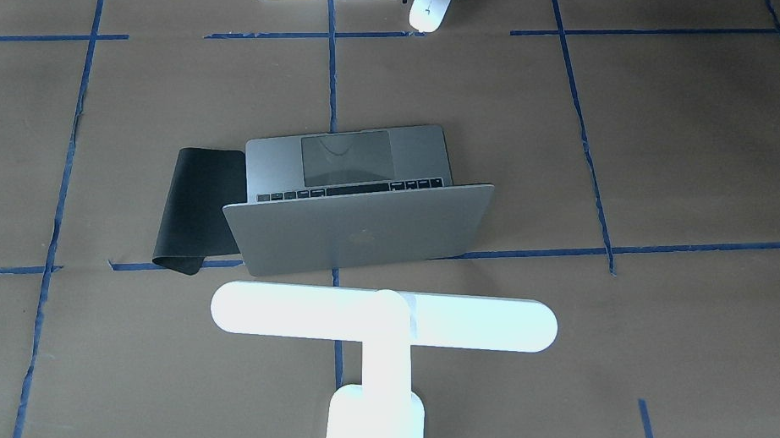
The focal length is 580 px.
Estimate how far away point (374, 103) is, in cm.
94.5
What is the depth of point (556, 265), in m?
0.848
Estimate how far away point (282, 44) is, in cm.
98.1
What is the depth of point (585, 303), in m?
0.826
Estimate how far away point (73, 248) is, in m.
0.823
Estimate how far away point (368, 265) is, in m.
0.835
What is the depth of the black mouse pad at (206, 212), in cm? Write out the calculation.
True span ≈ 19.8 cm
Endpoints: (190, 276), (222, 148)
Apparent span = √((222 - 190)² + (276 - 148)²) = 132 px
Depth = focal length × true span / apparent span = 580 × 19.8 / 132 = 87.0 cm
